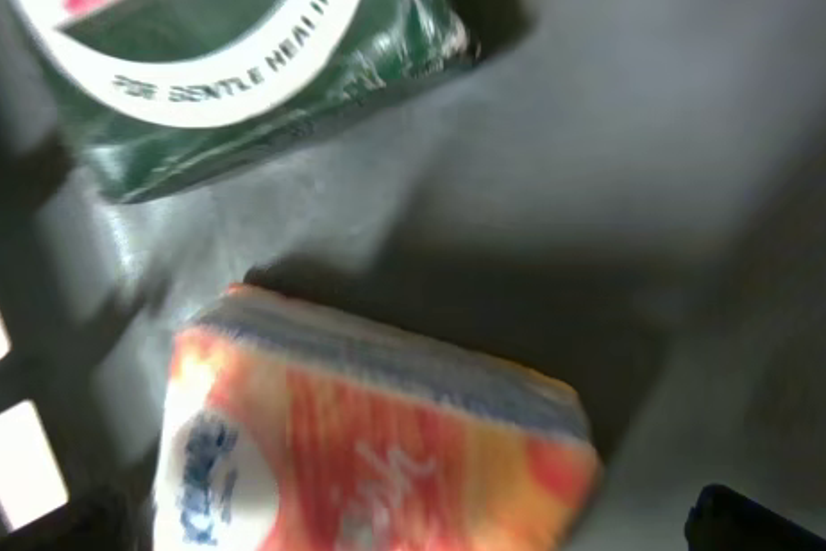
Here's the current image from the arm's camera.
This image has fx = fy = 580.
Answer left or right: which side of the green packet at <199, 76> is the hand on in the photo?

right

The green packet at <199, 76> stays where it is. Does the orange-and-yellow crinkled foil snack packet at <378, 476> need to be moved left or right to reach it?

left

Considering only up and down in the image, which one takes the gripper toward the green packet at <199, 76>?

up

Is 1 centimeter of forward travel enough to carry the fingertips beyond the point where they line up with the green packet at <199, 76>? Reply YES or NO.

NO.

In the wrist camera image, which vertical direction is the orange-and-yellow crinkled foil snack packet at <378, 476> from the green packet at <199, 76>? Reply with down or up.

down

